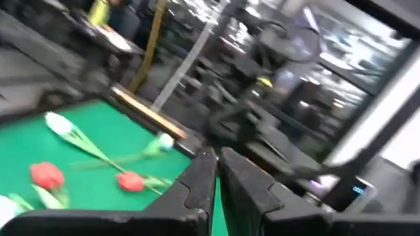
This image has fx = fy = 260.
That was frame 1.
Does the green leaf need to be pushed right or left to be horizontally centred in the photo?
right
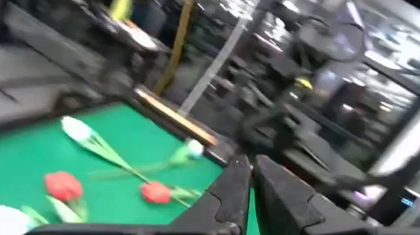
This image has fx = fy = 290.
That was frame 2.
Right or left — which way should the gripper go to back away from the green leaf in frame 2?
right
